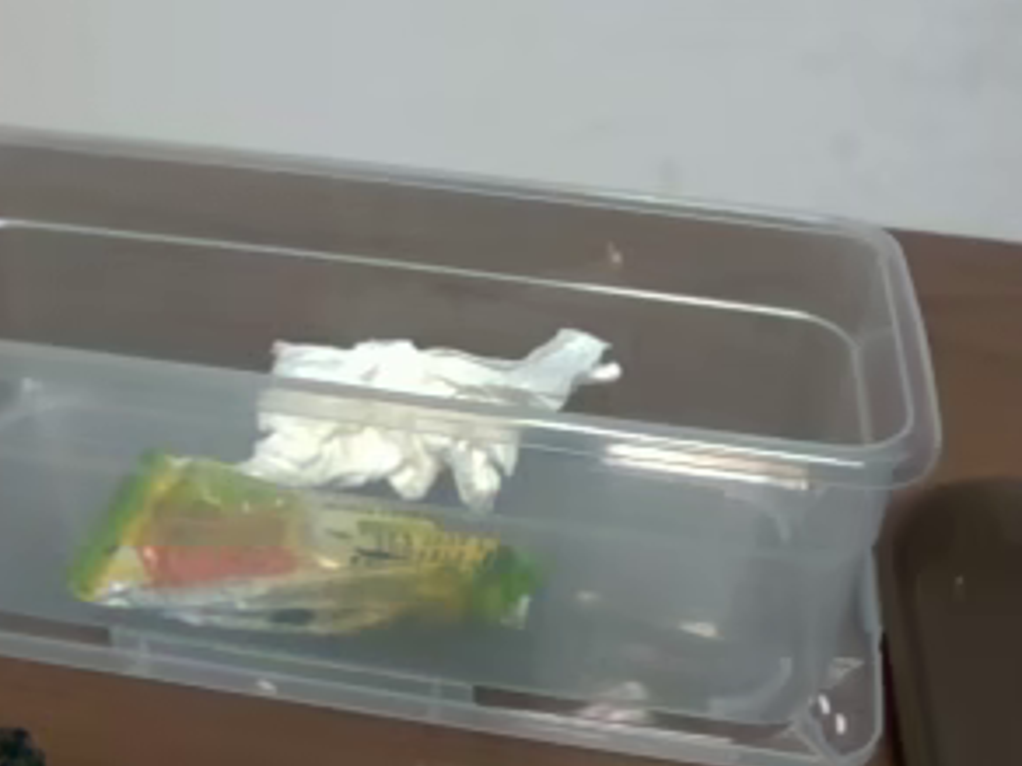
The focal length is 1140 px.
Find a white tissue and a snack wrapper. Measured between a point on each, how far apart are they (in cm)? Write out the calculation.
White tissue: pixel (313, 456), depth ~ 27.3 cm
Snack wrapper: pixel (225, 550), depth ~ 30.1 cm
Offset in the image plane ~ 3.9 cm
Depth offset = 30.1 - 27.3 = 2.8 cm
Total distance = sqrt(offset in the image plane**2 + depth offset**2) = sqrt(3.9**2 + 2.8**2) = 4.8 cm
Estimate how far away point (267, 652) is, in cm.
32.4
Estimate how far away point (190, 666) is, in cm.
32.7
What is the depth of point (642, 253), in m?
0.370
